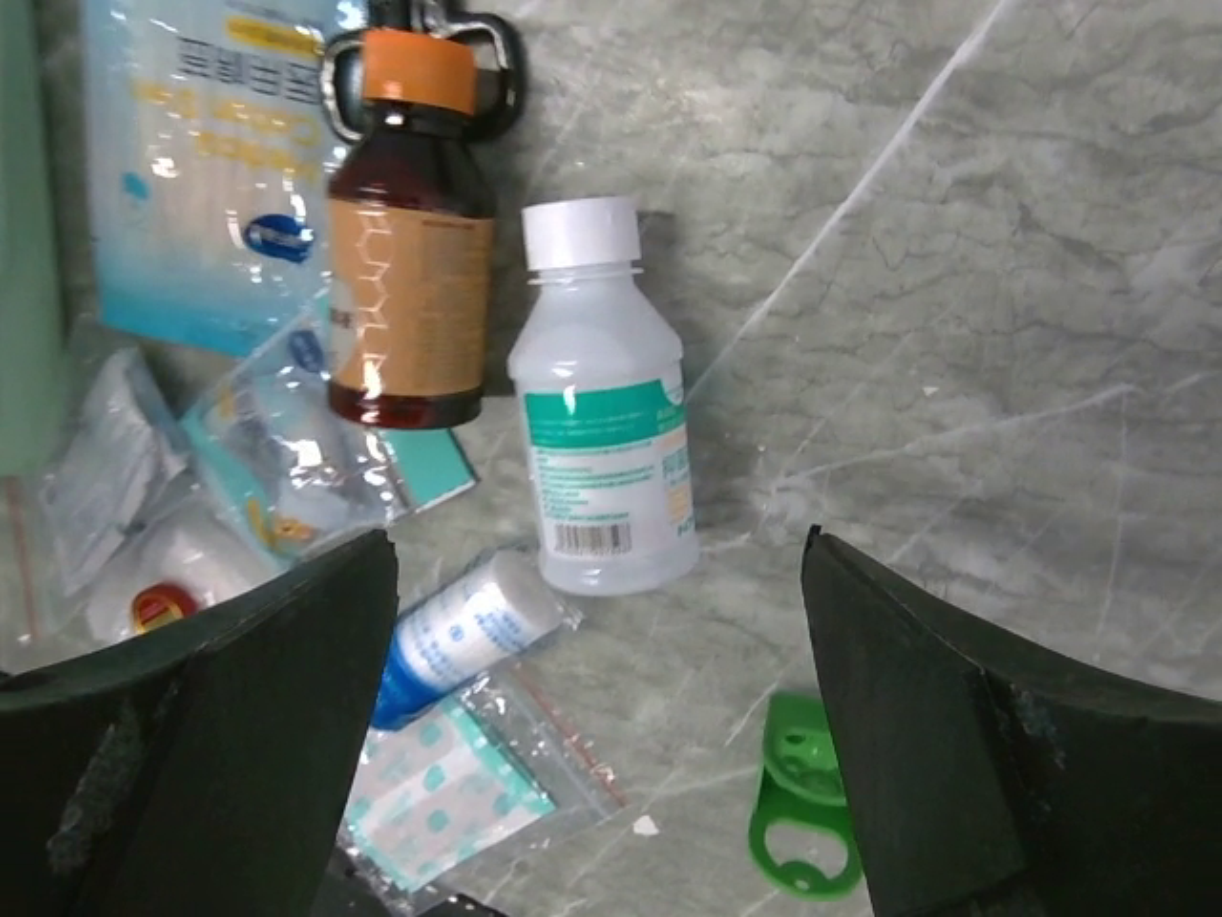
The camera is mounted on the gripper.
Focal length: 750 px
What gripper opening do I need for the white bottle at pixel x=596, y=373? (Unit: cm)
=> 4.2cm
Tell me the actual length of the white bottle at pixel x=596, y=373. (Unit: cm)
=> 9.8cm
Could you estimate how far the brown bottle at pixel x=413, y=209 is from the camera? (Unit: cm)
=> 18.7cm
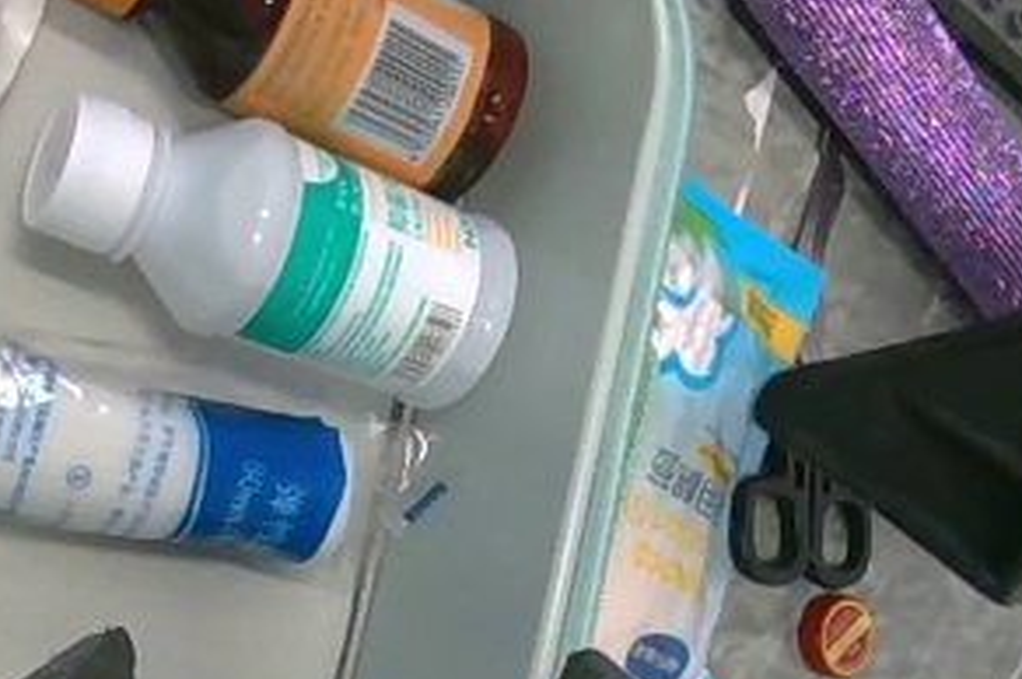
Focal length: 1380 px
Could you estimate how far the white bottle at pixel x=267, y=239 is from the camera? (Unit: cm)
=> 27.0cm
